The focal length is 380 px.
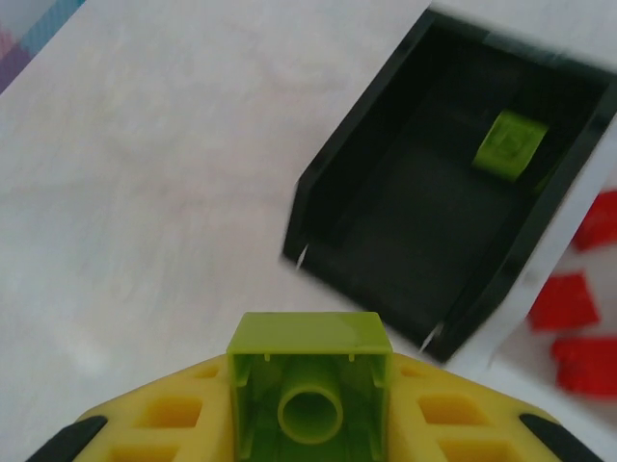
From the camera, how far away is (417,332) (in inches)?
8.46

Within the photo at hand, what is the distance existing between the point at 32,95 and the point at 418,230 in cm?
41.3

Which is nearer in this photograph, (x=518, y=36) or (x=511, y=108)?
(x=511, y=108)

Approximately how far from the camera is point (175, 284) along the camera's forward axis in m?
0.298

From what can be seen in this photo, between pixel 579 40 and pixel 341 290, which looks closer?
pixel 341 290

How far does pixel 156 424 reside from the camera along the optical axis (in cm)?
7.1

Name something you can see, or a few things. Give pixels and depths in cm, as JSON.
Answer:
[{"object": "green brick", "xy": [310, 371], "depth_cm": 7.8}, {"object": "table", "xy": [145, 192], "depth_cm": 32.9}, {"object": "black bin", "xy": [405, 241], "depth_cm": 26.8}]

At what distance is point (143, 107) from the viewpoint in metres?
0.359

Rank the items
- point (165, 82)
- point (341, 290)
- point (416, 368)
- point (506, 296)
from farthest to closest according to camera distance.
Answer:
point (165, 82) > point (341, 290) > point (506, 296) > point (416, 368)

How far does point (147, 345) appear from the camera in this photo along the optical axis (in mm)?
288

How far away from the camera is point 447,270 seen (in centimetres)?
25.6

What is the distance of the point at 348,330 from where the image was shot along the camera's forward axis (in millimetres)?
84

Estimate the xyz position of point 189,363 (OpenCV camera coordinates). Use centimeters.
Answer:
(-8.4, 9.6, 27.7)

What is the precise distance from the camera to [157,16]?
39.1cm

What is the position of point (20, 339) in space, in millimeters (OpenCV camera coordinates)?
(-235, 89, 311)

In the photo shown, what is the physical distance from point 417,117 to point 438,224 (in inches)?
3.46

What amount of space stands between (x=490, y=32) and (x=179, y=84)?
26.7 cm
